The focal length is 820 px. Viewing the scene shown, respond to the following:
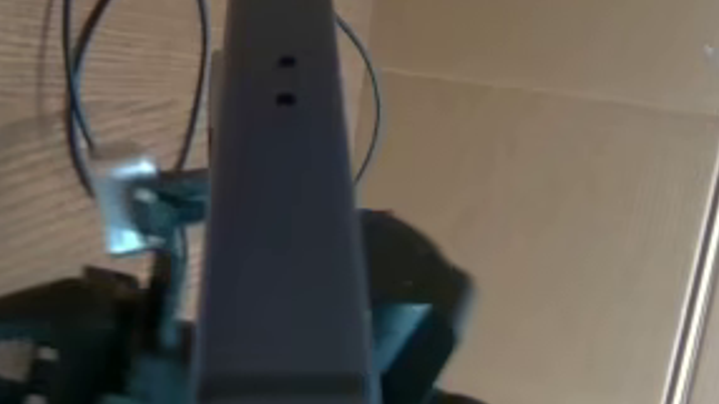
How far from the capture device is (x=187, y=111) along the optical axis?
61.4 centimetres

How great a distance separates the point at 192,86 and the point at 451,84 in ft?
1.595

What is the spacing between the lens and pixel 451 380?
1081 millimetres

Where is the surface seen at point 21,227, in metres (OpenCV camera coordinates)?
(-0.190, 0.014, 0.445)

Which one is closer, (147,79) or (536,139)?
(147,79)

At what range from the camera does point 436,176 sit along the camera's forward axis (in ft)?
3.458

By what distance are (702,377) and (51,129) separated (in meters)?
0.829

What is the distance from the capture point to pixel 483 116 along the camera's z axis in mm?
1030

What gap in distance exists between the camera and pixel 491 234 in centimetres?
104.4

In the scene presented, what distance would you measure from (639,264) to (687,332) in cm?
9.6

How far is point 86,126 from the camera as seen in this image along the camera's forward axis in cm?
48.6

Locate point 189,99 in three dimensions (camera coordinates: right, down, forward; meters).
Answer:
(-0.130, -0.078, 0.616)

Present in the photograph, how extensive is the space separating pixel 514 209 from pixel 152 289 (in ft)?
2.470

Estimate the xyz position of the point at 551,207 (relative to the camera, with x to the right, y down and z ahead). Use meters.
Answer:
(0.232, 0.006, 1.019)

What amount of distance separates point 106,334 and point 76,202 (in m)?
0.201

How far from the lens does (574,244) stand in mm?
1017

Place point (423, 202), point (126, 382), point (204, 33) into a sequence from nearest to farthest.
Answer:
point (126, 382) < point (204, 33) < point (423, 202)

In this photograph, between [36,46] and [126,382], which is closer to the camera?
[126,382]

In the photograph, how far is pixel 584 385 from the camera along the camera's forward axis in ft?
3.387

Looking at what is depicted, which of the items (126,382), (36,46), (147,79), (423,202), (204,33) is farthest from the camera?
(423,202)

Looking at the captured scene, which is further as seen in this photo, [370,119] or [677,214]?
[370,119]

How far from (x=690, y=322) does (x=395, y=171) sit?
0.395 meters

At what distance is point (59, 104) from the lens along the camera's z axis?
0.461 m
